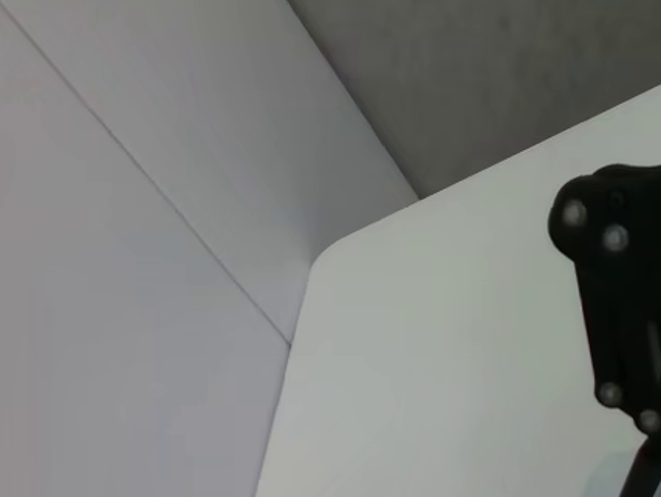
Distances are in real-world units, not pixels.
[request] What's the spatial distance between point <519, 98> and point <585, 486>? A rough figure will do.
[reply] approximately 0.58 metres
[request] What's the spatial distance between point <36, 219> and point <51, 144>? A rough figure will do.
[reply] approximately 0.05 metres
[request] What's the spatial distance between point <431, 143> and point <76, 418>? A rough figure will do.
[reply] approximately 0.57 metres
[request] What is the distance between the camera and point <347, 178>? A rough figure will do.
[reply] approximately 0.85 metres
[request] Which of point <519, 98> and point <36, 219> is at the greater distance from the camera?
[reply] point <519, 98>
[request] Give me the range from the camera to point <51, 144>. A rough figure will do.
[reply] approximately 0.51 metres
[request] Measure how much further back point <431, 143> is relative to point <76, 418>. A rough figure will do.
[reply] approximately 0.50 metres
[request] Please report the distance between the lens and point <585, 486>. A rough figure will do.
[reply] approximately 0.39 metres
